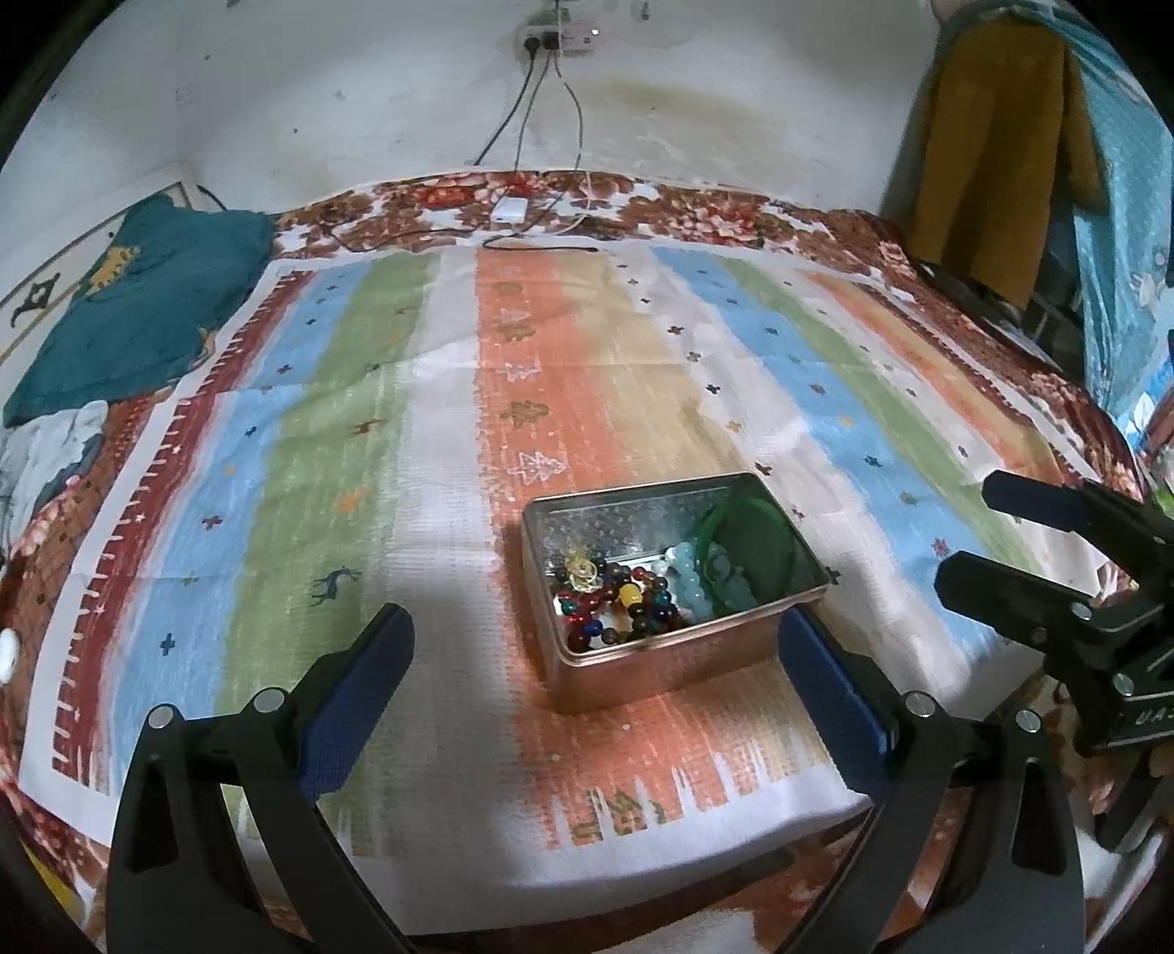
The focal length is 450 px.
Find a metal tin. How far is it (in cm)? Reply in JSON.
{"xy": [633, 525], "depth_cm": 26.4}
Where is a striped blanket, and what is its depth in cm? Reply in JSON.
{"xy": [360, 445], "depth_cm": 33.4}
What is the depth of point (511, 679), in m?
0.221
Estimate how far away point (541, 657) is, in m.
0.234
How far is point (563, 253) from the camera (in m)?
0.684
